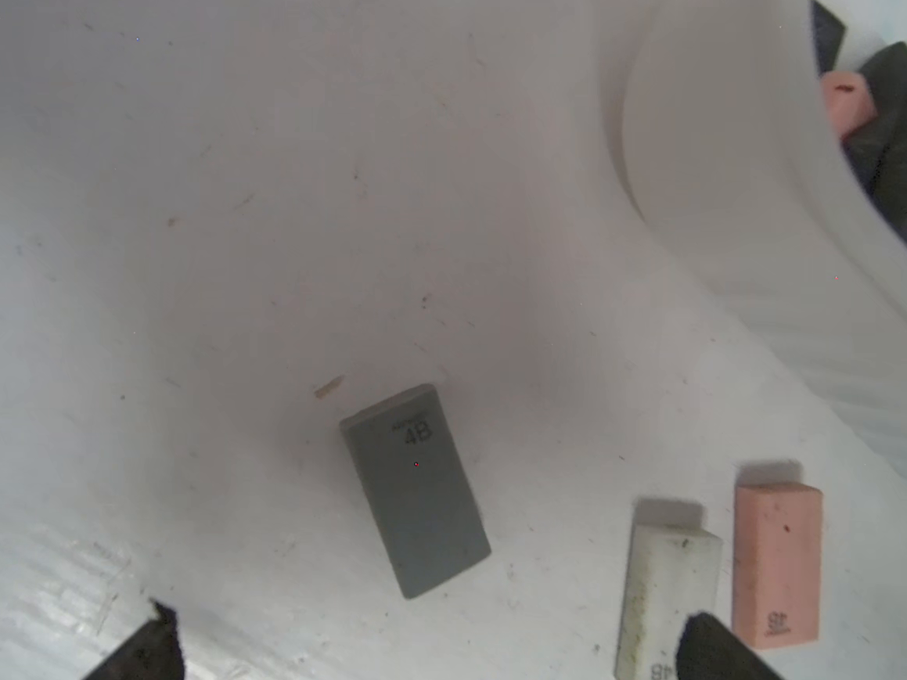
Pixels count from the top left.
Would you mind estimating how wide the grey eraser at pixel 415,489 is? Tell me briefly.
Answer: Probably around 1 in.
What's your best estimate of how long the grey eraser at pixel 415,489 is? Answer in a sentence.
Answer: It's about 2 in long.
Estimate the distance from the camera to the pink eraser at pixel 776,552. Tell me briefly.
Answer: About 6 in.
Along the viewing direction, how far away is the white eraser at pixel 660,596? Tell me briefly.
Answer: Roughly 6 in.
